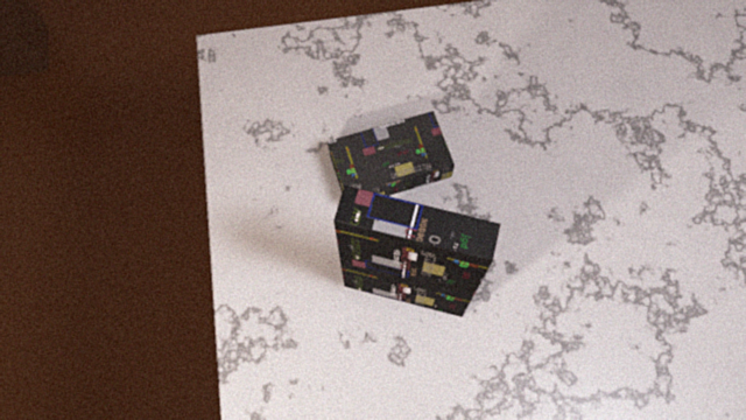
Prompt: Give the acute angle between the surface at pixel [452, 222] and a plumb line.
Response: 90 deg

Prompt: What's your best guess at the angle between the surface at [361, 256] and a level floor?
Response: 90 deg

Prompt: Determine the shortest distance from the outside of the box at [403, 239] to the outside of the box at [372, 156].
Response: 6.1 centimeters

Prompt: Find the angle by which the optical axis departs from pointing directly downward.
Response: 21 deg

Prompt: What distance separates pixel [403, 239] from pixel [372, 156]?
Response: 23.5 centimeters

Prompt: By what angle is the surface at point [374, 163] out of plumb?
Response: 90 deg

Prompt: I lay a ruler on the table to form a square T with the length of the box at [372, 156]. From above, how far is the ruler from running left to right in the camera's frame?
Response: 73 deg

